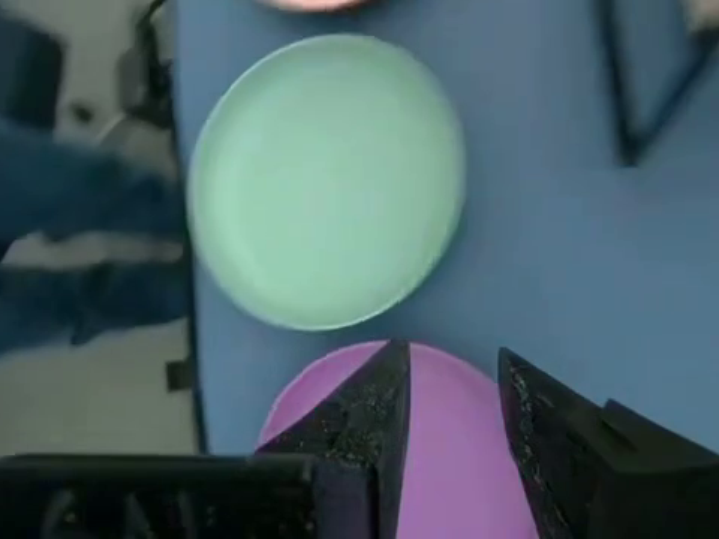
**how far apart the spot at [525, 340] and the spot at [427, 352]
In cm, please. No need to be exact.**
Approximately 6 centimetres.

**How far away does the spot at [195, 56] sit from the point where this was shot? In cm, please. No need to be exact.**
Approximately 40 centimetres.

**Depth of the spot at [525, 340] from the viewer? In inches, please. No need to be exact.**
Approximately 12 inches.

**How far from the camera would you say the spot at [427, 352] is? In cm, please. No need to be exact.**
Approximately 32 centimetres.

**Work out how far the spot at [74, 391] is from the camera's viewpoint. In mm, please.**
Approximately 1395 millimetres.

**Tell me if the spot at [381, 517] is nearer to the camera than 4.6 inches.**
Yep.

